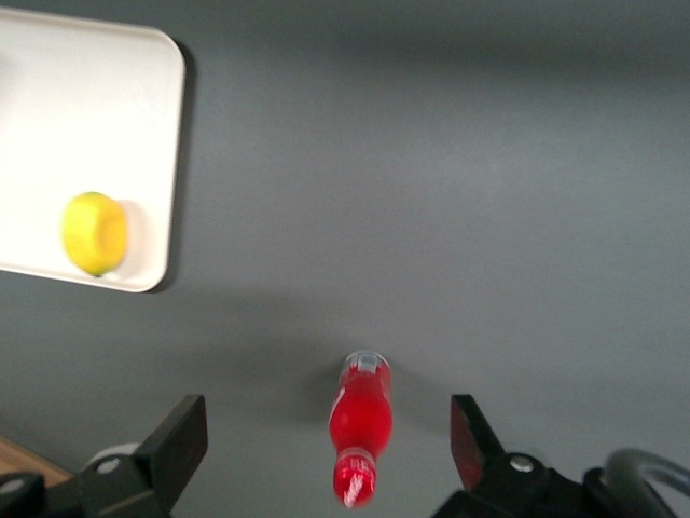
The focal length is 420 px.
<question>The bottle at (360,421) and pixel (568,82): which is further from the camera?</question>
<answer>I think pixel (568,82).</answer>
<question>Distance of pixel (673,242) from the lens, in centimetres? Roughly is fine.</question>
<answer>The camera is 41 centimetres from pixel (673,242).</answer>
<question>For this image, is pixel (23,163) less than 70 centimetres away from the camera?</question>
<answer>yes</answer>
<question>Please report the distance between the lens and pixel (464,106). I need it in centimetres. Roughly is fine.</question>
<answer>It's about 40 centimetres away.</answer>
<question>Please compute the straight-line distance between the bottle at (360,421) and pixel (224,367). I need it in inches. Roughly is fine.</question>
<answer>roughly 8 inches</answer>
